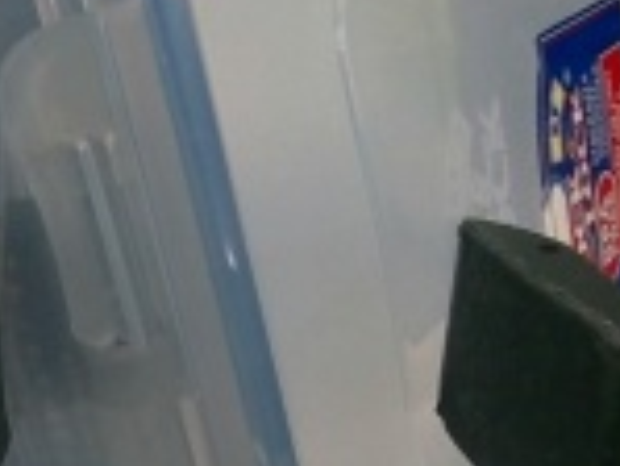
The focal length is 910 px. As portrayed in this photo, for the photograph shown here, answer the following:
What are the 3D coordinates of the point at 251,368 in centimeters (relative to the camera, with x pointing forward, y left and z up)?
(9.5, 0.6, -1.4)

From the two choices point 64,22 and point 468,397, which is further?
point 468,397

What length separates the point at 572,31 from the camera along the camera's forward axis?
0.619 ft

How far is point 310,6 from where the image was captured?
112 mm

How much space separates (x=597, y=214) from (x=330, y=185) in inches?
3.96

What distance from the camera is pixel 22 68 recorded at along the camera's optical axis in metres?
0.096

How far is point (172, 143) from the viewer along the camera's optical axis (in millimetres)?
90

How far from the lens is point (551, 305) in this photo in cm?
9.6

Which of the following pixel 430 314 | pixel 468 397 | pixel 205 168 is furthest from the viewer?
pixel 430 314

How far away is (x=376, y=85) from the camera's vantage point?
127 mm

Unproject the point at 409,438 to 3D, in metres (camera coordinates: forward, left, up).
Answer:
(0.136, -0.014, -0.031)

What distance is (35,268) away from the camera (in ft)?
0.333

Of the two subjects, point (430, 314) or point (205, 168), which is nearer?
point (205, 168)

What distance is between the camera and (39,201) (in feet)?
0.322

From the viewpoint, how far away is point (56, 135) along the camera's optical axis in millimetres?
95

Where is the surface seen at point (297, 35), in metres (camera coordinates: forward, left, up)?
(0.109, 0.002, 0.023)

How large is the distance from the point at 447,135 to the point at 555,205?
45 millimetres

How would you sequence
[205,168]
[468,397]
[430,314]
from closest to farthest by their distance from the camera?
1. [205,168]
2. [468,397]
3. [430,314]

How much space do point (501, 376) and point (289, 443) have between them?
25 millimetres

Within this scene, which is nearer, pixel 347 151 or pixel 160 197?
pixel 160 197

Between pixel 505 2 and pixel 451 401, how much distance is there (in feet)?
0.264

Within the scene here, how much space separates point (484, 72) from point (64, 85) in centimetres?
8.7

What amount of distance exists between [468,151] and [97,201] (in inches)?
3.02
